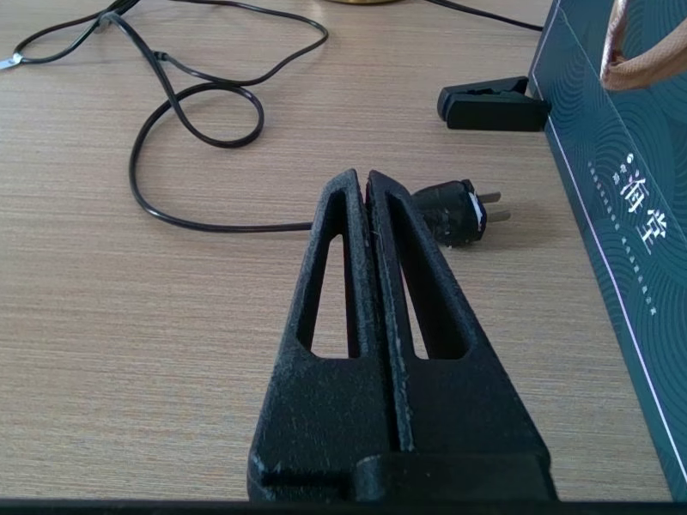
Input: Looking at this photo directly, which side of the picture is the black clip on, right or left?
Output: right
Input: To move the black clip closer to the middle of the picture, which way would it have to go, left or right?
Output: left
